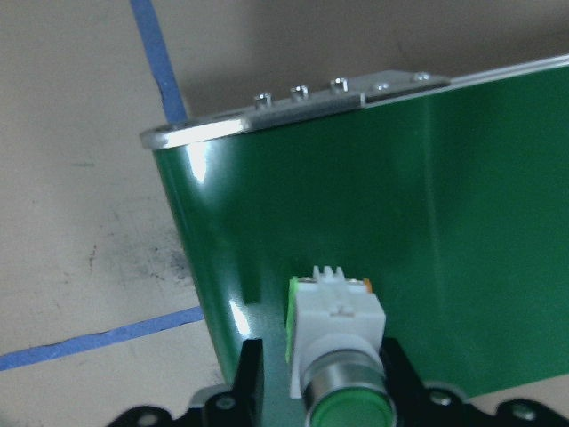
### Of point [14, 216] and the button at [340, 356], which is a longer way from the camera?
point [14, 216]

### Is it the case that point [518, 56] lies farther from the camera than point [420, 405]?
Yes

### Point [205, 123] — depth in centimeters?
14.7

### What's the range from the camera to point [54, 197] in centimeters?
22.0

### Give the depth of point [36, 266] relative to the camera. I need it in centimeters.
23.2

